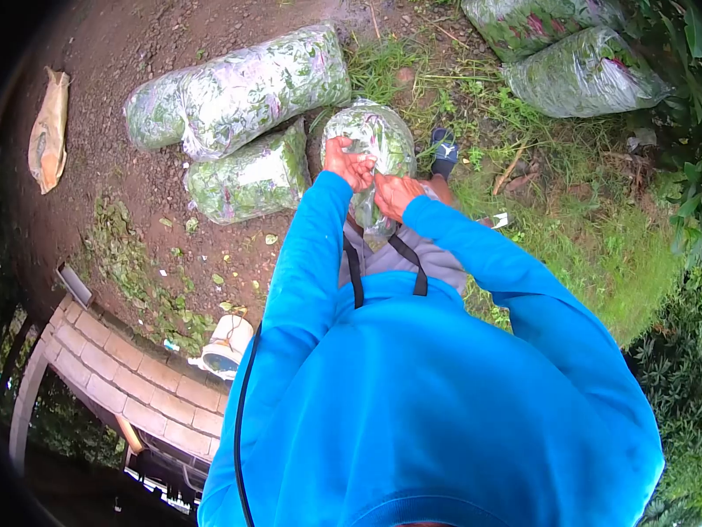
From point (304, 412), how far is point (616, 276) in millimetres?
2316

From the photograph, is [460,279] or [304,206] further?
[460,279]

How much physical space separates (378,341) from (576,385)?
0.203 meters

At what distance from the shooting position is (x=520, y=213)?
111.7cm

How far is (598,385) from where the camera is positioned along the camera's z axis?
12.1 centimetres

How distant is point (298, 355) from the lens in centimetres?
28.0

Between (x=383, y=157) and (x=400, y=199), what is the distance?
11.1 centimetres

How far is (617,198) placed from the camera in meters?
1.016

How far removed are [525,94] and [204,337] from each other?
94.59 inches

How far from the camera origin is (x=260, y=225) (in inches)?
50.04

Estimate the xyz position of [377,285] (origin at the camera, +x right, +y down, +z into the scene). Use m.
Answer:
(0.050, 0.043, 0.514)

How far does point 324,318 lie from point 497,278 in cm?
23.2

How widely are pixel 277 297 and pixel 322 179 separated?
20.9 cm

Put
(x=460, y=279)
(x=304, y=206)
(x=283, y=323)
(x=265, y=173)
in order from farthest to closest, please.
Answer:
(x=265, y=173) → (x=460, y=279) → (x=304, y=206) → (x=283, y=323)

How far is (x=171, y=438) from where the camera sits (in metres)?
1.404

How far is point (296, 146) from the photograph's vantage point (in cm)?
88.7

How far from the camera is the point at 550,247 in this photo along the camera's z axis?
1210 mm

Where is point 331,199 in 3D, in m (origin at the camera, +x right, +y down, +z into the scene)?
(-0.031, -0.101, 0.416)

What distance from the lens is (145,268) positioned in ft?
4.746

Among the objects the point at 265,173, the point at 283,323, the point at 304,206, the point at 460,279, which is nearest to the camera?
the point at 283,323

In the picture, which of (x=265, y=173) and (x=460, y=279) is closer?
(x=460, y=279)

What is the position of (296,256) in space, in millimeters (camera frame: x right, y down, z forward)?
(-73, -9, 359)
